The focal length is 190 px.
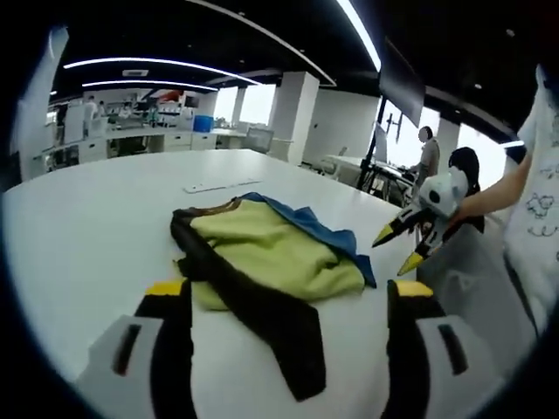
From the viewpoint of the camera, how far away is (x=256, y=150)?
2806mm

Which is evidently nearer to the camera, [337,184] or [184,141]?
[337,184]

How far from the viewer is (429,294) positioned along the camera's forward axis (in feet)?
0.23

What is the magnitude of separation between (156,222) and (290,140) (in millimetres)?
4023

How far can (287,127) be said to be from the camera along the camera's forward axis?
167.93 inches

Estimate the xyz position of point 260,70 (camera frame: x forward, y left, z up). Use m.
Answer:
(4.148, 0.762, 3.833)

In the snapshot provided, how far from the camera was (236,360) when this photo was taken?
13.4 centimetres

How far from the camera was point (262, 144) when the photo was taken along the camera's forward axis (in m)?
2.78

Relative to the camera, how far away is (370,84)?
142.63 inches

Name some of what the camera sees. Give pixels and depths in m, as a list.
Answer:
- garment (271, 262): 0.279 m

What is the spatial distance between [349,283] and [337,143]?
503.7cm

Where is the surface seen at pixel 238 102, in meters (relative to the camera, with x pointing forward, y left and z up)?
(5.540, 1.697, 3.590)

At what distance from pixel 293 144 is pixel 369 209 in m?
4.06

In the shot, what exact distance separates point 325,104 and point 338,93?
1.687 ft

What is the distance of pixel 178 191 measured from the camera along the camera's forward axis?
450 mm

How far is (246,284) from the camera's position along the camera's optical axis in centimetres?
21.8

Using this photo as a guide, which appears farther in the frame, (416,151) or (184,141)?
(416,151)

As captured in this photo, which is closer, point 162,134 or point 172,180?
point 172,180
